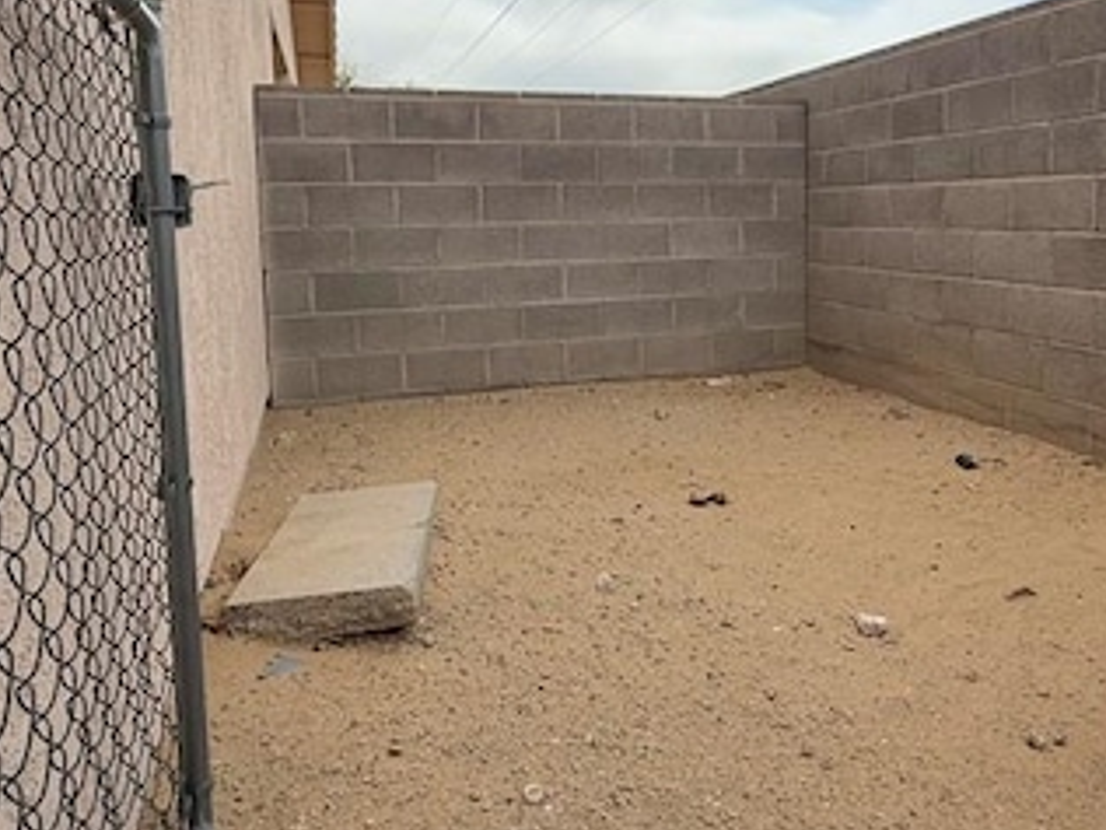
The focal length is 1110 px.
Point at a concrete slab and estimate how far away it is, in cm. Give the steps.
Position in the image: (341, 565)
Edge pixels: (225, 625), (435, 506)
Size in the image = √((435 − 225)² + (625 − 506)²) = 241 px
Physical size ≈ 54.8 cm
Distance from the camera = focal length × physical size ÷ size in the image = 1110 × 54.8 ÷ 241 = 252.4 cm
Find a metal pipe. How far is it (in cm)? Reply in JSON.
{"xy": [173, 415], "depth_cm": 157.9}
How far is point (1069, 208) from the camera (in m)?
3.65
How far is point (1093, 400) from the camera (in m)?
3.58
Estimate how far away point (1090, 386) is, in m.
3.60
